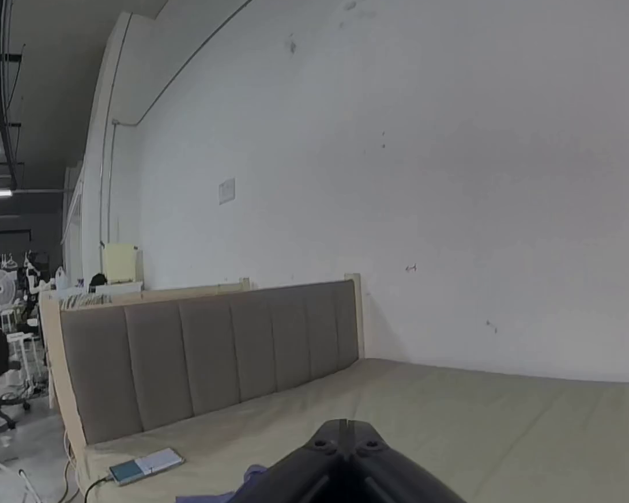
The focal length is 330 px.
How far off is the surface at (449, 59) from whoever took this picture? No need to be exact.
It's about 46 inches away.
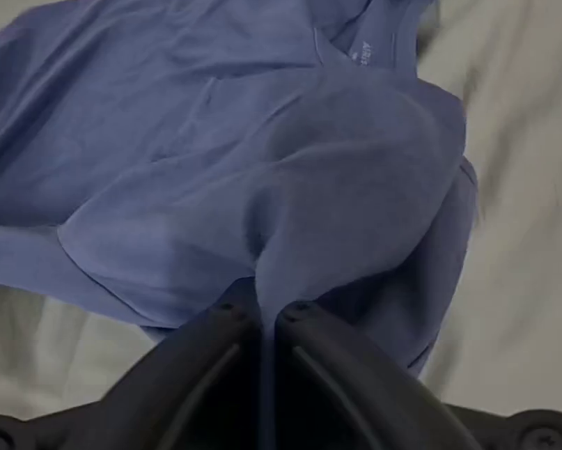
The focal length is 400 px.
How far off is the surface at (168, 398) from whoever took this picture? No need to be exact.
It's about 3 inches away.
